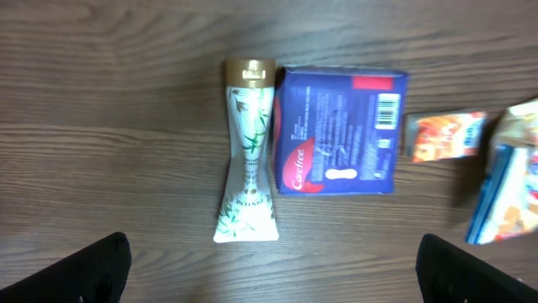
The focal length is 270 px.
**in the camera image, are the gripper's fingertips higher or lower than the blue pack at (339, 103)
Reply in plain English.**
In the camera image, the gripper's fingertips appear lower than the blue pack at (339, 103).

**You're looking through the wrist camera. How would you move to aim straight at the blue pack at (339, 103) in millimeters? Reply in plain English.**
63 millimeters to the right and 3 millimeters up to line up with the blue pack at (339, 103).

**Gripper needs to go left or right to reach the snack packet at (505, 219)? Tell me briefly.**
From what I can see, right.

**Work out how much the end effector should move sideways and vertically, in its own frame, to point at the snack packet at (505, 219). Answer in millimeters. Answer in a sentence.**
Move the gripper 252 millimeters to the right and 118 millimeters down.

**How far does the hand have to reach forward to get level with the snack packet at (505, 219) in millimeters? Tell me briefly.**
157 millimeters more.

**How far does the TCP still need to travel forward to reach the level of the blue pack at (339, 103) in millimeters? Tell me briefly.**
Approx. 170 millimeters.

